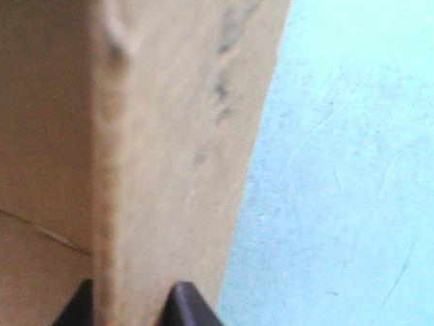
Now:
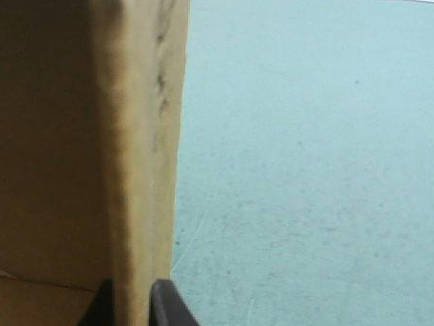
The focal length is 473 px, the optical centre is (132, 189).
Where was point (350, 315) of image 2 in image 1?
out of view
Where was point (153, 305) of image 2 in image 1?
on the gripper
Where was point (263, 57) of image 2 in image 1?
out of view
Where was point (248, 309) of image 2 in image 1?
[392, 162]
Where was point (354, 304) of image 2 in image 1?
out of view
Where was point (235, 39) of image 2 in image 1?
out of view
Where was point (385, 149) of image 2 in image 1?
out of view
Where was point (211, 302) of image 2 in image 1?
[357, 152]
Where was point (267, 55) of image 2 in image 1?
out of view
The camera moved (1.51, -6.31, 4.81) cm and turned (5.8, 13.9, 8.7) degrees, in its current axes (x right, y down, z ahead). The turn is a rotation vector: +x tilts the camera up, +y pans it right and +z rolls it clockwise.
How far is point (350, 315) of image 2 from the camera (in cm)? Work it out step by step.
Match in image 1: out of view, so can't triangulate
Depth: about 23.8 cm
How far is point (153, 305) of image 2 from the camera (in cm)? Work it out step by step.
Match in image 1: it moves with the camera, so can't triangulate
Depth: about 10.3 cm
